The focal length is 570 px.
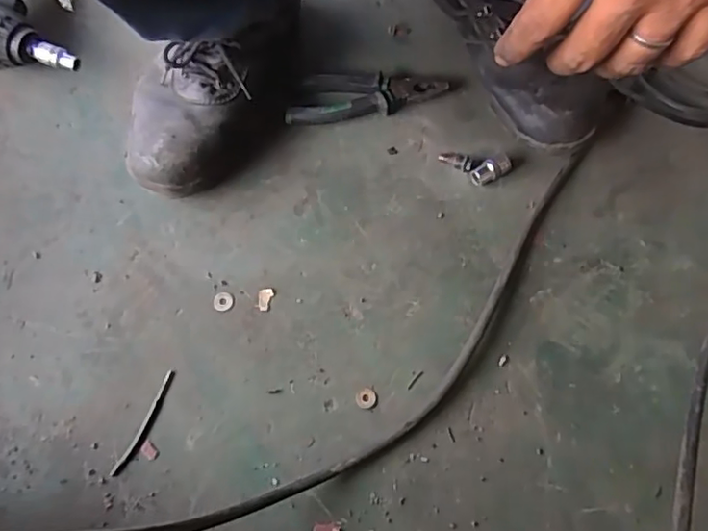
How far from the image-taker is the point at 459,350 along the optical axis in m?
0.533

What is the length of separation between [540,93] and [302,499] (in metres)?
0.433

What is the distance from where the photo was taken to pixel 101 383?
522 mm

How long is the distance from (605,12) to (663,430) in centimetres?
41.0

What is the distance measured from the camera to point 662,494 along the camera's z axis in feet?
1.617

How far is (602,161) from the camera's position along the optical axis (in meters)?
0.596

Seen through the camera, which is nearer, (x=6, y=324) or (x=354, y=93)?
(x=6, y=324)

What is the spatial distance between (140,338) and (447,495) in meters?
0.304

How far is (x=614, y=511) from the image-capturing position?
0.489 m

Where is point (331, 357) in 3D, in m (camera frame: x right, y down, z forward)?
(-0.020, 0.083, 0.532)

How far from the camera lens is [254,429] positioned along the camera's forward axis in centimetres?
50.9

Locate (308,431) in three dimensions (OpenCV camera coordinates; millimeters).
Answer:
(-39, 143, 510)

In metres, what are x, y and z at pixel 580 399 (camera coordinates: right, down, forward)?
(0.206, 0.121, 0.521)

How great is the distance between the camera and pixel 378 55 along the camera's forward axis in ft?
2.108

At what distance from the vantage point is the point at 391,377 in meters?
0.525

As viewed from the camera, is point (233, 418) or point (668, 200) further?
point (668, 200)

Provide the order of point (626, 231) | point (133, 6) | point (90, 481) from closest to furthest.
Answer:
point (133, 6)
point (90, 481)
point (626, 231)

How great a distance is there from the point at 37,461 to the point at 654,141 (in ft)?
2.197

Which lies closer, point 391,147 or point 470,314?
point 470,314

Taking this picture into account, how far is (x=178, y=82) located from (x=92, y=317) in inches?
9.35

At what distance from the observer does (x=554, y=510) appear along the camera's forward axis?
491 mm

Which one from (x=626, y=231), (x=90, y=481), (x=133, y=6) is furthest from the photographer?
(x=626, y=231)

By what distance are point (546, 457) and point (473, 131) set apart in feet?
1.096
